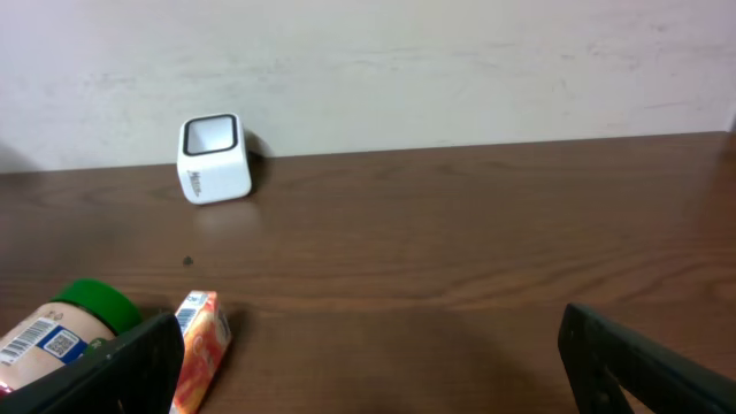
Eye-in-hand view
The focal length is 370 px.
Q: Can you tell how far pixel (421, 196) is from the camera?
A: 18.4 inches from the camera.
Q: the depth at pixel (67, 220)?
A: 19.2 inches from the camera.
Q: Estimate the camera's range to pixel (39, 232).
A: Roughly 18.4 inches from the viewpoint.
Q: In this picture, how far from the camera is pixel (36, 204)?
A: About 21.1 inches.
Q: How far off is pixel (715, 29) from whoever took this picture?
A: Close to 19.3 inches.
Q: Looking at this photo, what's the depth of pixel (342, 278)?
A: Roughly 13.8 inches from the viewpoint.
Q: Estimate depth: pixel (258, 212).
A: The camera is 18.3 inches from pixel (258, 212).
